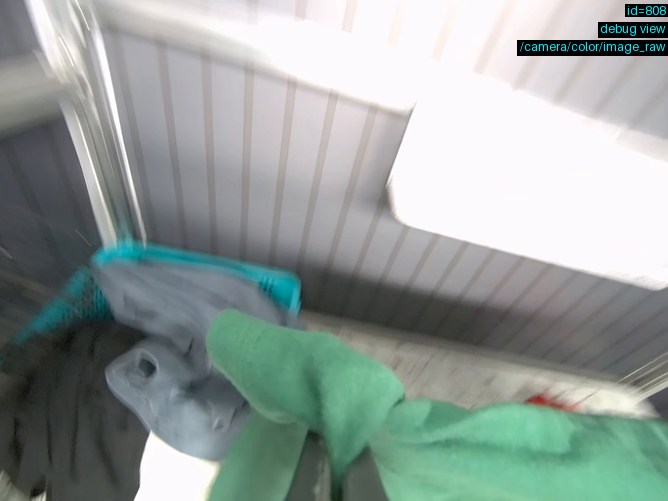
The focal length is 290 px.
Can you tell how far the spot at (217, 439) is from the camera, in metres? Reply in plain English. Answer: The spot at (217, 439) sits about 0.347 m away.
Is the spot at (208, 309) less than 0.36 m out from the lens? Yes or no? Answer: No
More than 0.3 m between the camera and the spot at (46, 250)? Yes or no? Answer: Yes
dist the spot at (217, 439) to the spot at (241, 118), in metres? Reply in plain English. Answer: 0.394 m
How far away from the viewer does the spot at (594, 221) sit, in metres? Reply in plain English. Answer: Its depth is about 0.360 m.
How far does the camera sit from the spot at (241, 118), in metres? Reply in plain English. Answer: Looks like 0.414 m.
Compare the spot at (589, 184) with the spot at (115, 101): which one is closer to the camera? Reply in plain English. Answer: The spot at (589, 184).
